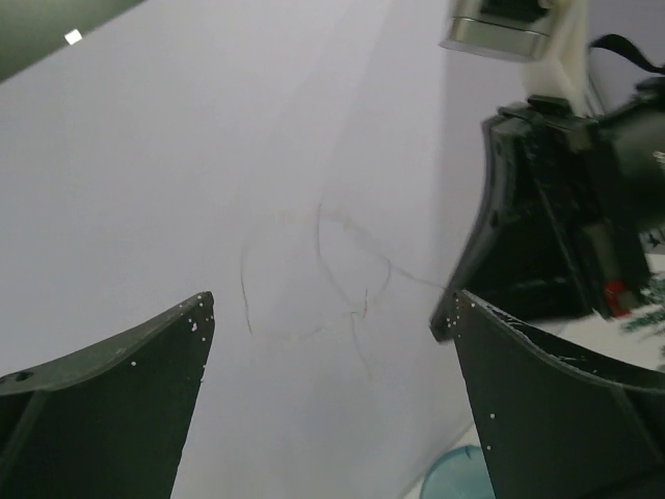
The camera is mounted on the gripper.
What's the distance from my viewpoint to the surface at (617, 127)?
177 millimeters

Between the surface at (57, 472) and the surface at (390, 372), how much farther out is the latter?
701 millimeters

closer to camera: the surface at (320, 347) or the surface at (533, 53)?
the surface at (533, 53)

